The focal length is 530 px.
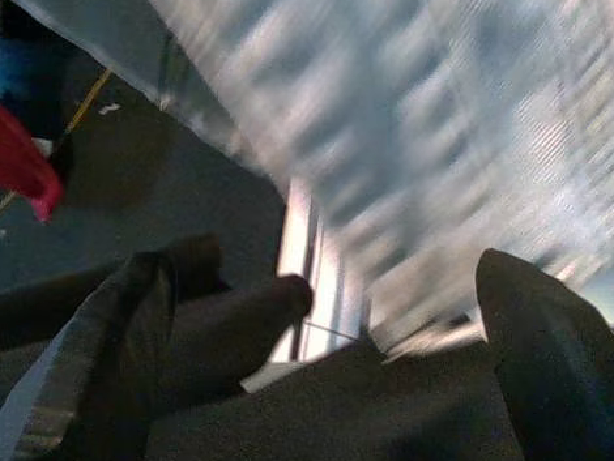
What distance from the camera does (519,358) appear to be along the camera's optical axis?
0.285 ft

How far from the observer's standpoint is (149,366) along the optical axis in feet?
0.288

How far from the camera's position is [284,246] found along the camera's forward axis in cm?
93.0

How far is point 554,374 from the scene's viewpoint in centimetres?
7.7

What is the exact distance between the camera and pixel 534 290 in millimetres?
87

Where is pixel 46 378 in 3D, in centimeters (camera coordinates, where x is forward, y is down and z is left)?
(6.8, 1.9, 3.4)

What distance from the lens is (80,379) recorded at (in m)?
0.068

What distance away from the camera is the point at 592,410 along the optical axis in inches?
2.76

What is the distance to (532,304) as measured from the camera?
3.38 inches

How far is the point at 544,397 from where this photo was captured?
0.079 meters

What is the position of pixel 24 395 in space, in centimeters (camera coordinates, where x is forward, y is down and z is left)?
(6.6, 2.1, 3.6)

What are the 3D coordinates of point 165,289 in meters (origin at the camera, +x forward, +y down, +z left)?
(0.096, 0.011, 0.026)
